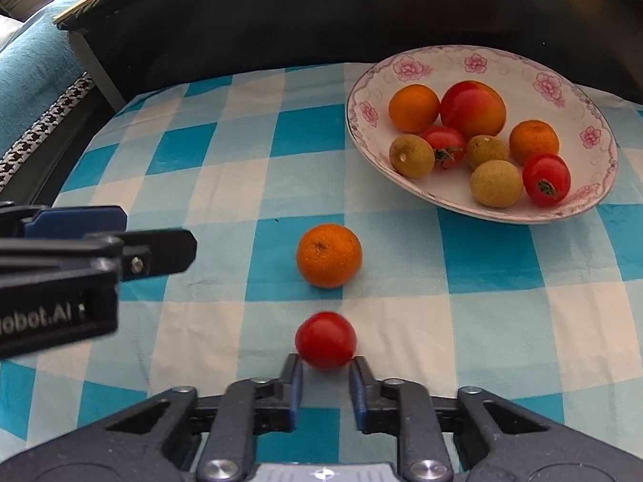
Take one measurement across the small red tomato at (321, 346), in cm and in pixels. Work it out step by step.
Actual span ~ 2.3 cm
Edge pixels: (307, 361), (347, 321)
Span in pixels = sqrt((347 - 307)**2 + (361 - 321)**2) = 57 px
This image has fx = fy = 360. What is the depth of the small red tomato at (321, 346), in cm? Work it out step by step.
Distance = focal length * actual span / span in pixels = 360 * 2.3 / 57 = 14.5 cm
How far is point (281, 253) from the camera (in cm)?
20.8
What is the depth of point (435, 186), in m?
0.192
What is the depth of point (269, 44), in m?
0.275
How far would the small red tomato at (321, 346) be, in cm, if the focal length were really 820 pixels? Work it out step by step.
Distance = focal length * actual span / span in pixels = 820 * 2.3 / 57 = 33.1 cm
